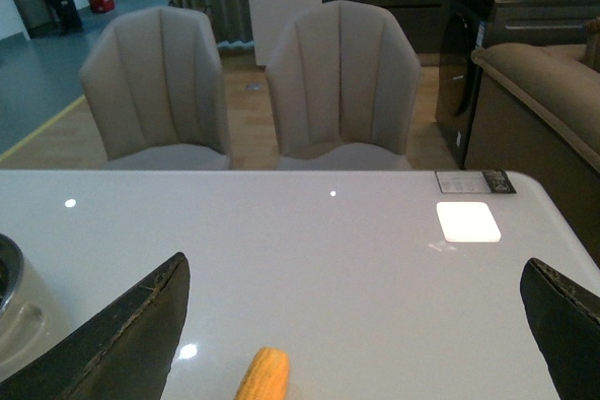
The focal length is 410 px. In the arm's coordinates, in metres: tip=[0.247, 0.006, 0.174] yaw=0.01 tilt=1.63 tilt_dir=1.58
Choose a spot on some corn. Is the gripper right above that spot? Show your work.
Corn: at (260, 385)
Spot straight below the gripper: below the picture
Offset right in the picture: about -0.074 m
Offset up in the picture: about 0.172 m
Picture right, in the arm's axes = (cos(yaw), sin(yaw)) = (cos(0.01), sin(0.01)) = (1.000, 0.010)
Picture up, in the arm's axes = (-sin(yaw), cos(yaw)) = (-0.010, 1.000)
Move = offset right * picture right + offset up * picture up = -0.074 * (1.000, 0.010) + 0.172 * (-0.010, 1.000) = (-0.076, 0.171) m
Goal = tip + move = (0.247, 0.006) + (-0.076, 0.171) = (0.171, 0.177) m
Distance to move = sqrt((-0.076)^2 + 0.171^2) = 0.187 m
Lined up (within 0.02 m)? 0.187 >= 0.02, so no
